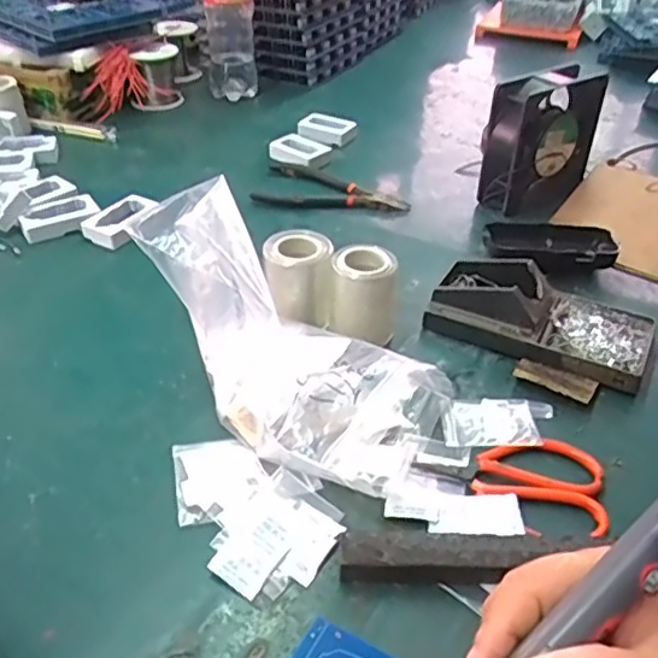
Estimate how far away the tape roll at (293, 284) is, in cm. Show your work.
Opposite edges: (298, 229), (298, 322)
Real span parallel to the image plane ~ 7.0 cm
Span in the image = 322 - 229 = 93 px
Focal length ~ 700 px
Distance = focal length * real span / span in the image = 700 * 7.0 / 93 = 52.7 cm
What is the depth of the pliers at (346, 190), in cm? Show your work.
Opposite edges: (251, 193), (410, 205)
Real span parallel to the image plane ~ 15.9 cm
Span in the image = sqrt((410 - 251)**2 + (205 - 193)**2) = 159 px
Distance = focal length * real span / span in the image = 700 * 15.9 / 159 = 70.0 cm
